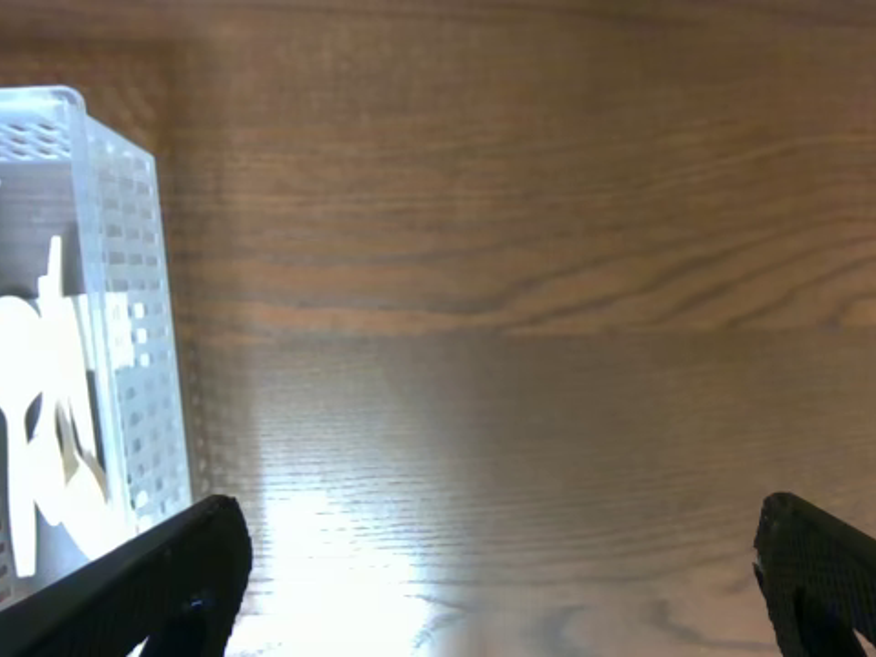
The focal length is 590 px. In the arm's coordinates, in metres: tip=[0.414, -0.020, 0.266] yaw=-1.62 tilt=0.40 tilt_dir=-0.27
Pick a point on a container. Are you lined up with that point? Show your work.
Container: at (28, 174)
Where the gripper would land: (452, 366)
Error right in the picture ≈ -0.247 m
Error up in the picture ≈ 0.114 m
Picture right, in the arm's axes = (cos(yaw), sin(yaw)) = (cos(-1.62), sin(-1.62)) = (-0.049, -0.999)
Picture up, in the arm's axes = (-sin(yaw), cos(yaw)) = (0.999, -0.049)
Move = error right × picture right + error up × picture up = -0.247 × (-0.049, -0.999) + 0.114 × (0.999, -0.049) = (0.126, 0.241) m
Goal = tip + move = (0.414, -0.020) + (0.126, 0.241) = (0.540, 0.221) m
Length of the move = √(0.126² + 0.241²) = 0.272 m
Lined up (within 0.02 m)? 0.272 ≥ 0.02, so no
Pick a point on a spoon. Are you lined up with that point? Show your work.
Spoon: at (8, 367)
Where the gripper would land: (452, 366)
Error right in the picture ≈ -0.256 m
Error up in the picture ≈ 0.001 m
Picture right, in the arm's axes = (cos(yaw), sin(yaw)) = (cos(-1.62), sin(-1.62)) = (-0.049, -0.999)
Picture up, in the arm's axes = (-sin(yaw), cos(yaw)) = (0.999, -0.049)
Move = error right × picture right + error up × picture up = -0.256 × (-0.049, -0.999) + 0.001 × (0.999, -0.049) = (0.014, 0.256) m
Goal = tip + move = (0.414, -0.020) + (0.014, 0.256) = (0.428, 0.236) m
Length of the move = √(0.014² + 0.256²) = 0.256 m
Lined up (within 0.02 m)? 0.256 ≥ 0.02, so no
